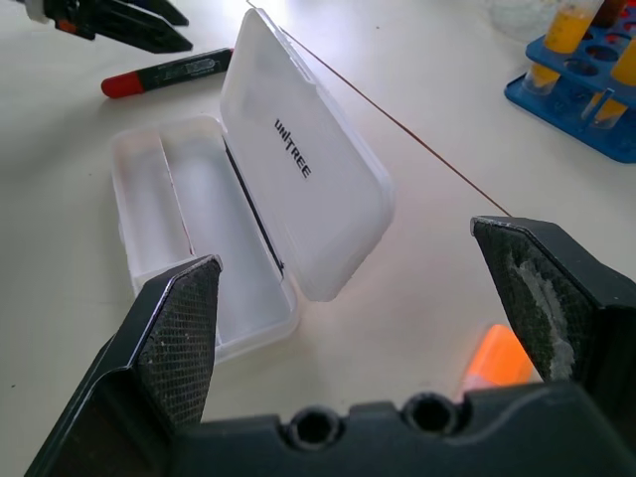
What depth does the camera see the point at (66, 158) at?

I'd estimate 0.290 m.

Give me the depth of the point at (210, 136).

0.311 m from the camera.

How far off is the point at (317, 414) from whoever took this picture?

Depth: 0.053 m.

